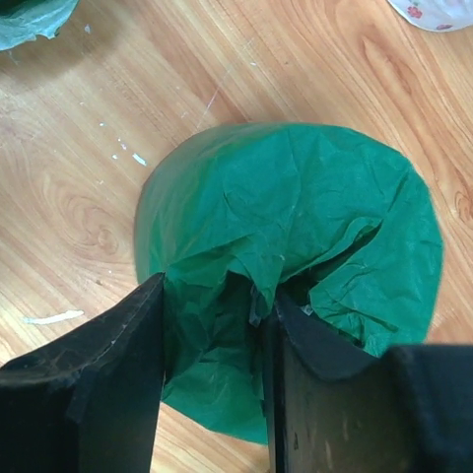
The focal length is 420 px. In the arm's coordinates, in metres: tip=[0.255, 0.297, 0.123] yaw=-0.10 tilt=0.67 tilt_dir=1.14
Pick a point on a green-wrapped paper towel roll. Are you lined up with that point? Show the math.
Green-wrapped paper towel roll: at (310, 197)
Where the gripper would land, going straight down: (213, 285)
Error right in the picture: about 0.025 m
Error up in the picture: about 0.034 m
Picture right, in the arm's axes = (cos(yaw), sin(yaw)) = (cos(-0.10), sin(-0.10)) = (0.995, -0.100)
Picture up, in the arm's axes = (-sin(yaw), cos(yaw)) = (0.100, 0.995)
Move = error right * picture right + error up * picture up = 0.025 * (0.995, -0.100) + 0.034 * (0.100, 0.995) = (0.028, 0.031) m
Target = tip + move = (0.255, 0.297) + (0.028, 0.031) = (0.283, 0.328) m
Length of the move = sqrt(0.028^2 + 0.031^2) = 0.042 m
Lined up (within 0.02 m)? 0.042 >= 0.02, so no
